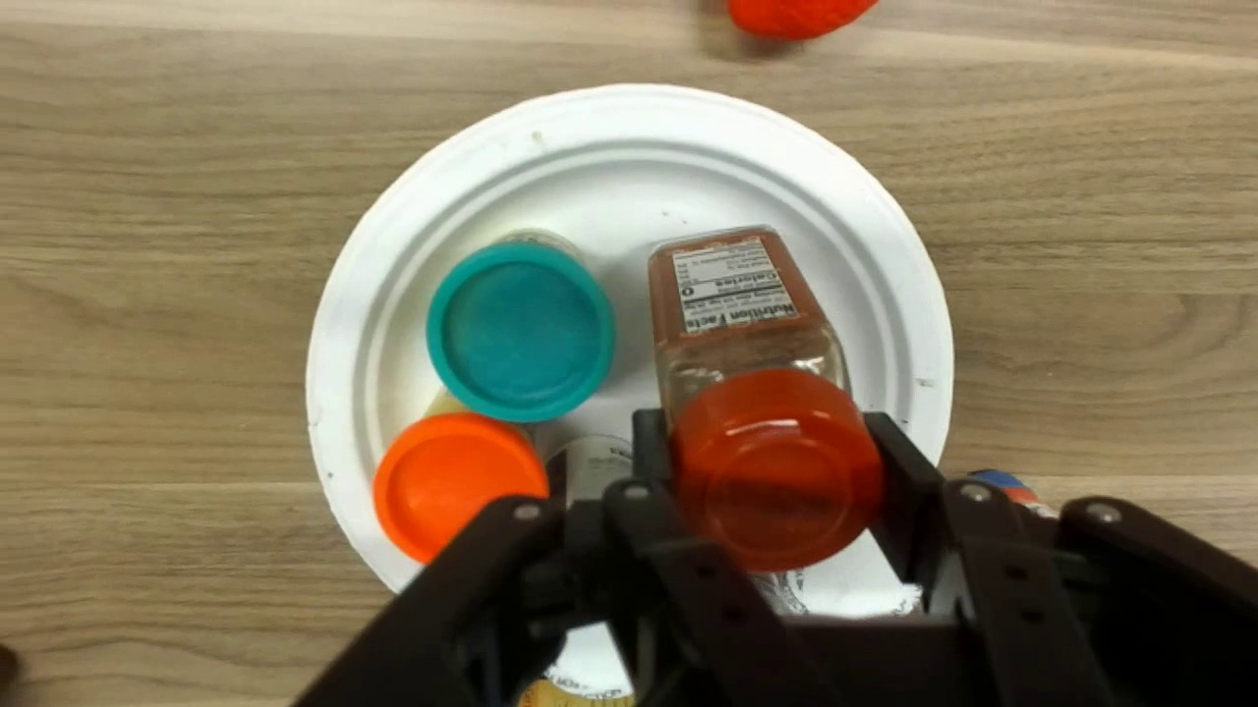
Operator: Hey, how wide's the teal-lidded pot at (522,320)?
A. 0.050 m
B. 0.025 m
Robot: A
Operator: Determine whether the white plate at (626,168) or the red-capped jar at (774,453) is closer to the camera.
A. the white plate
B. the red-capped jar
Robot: B
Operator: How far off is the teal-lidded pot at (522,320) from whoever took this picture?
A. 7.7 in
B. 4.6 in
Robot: A
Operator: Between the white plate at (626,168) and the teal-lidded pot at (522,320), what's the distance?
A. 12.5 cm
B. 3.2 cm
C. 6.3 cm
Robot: C
